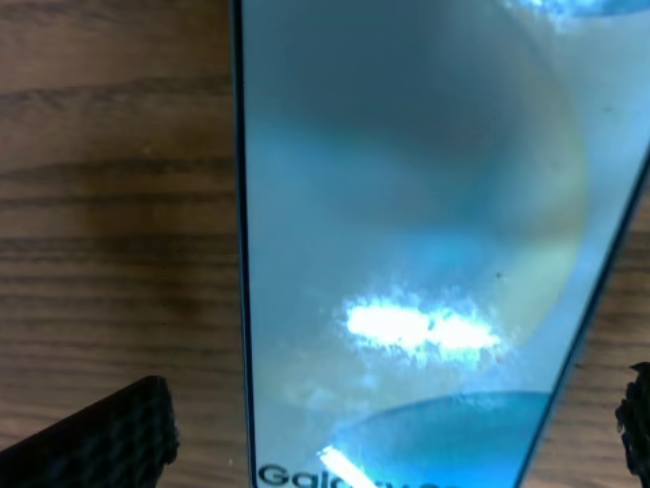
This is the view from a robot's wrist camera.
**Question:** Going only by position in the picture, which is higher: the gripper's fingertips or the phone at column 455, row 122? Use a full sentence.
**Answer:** In the picture, the phone at column 455, row 122 appears higher than the gripper's fingertips.

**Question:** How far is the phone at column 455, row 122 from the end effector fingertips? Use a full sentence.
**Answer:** The gap between the jaw tips and the phone at column 455, row 122 is about 60 mm.

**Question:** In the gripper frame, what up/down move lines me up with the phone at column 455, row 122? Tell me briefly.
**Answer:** You'd move 57 mm up.

